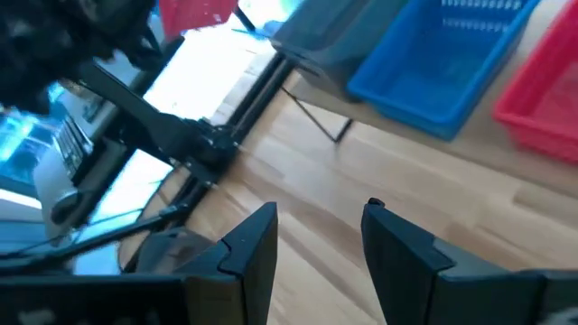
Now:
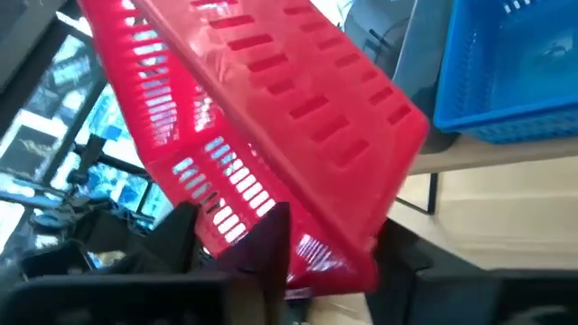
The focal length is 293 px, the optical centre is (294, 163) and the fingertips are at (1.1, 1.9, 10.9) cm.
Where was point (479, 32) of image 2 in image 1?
[409, 31]
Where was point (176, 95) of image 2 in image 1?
out of view
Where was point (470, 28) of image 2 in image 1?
[408, 25]
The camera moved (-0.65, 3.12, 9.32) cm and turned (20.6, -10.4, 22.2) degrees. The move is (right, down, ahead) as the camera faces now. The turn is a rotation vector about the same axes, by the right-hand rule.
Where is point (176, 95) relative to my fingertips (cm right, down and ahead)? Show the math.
Match in image 1: out of view, so can't triangulate
Estimated depth: about 19.0 cm
Right of the camera = (x - centre x) * depth / focal length = (176 - 294) * 19.0 / 293 = -7.7 cm
Down from the camera = (y - centre y) * depth / focal length = (95 - 163) * 19.0 / 293 = -4.4 cm
Offset = (right, down, depth) - fingertips = (-7.7, -4.4, 19.0) - (1.1, 1.9, 10.9) = (-8.8, -6.3, 8.1) cm
If I closed now, would that point be between the fingertips? no
